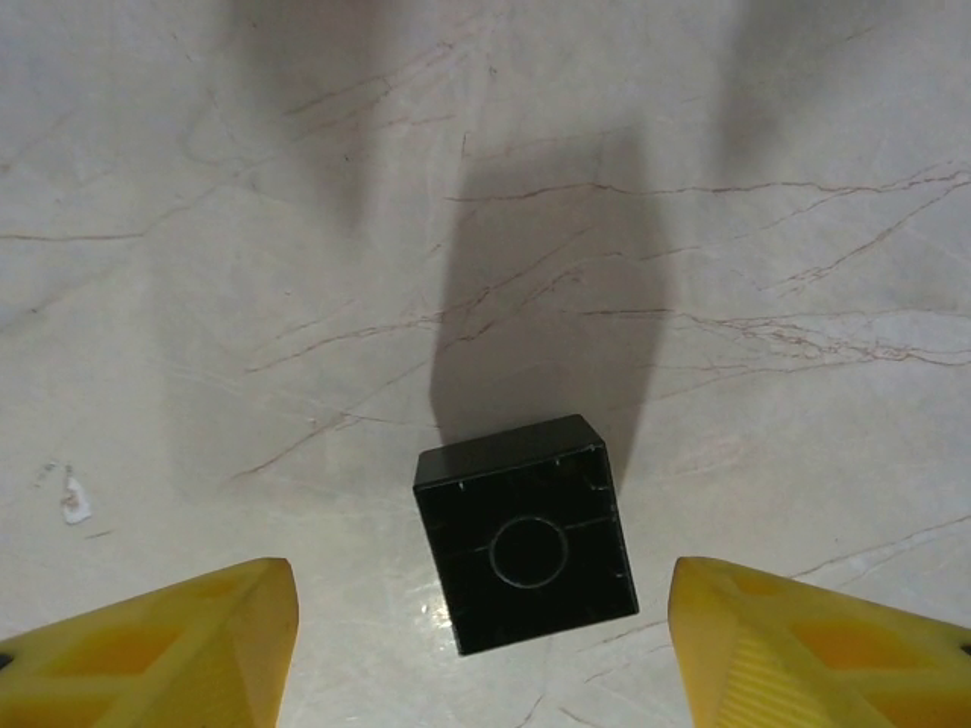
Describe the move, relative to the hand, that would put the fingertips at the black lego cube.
Right by 0.006 meters / up by 0.009 meters / forward by 0.010 meters

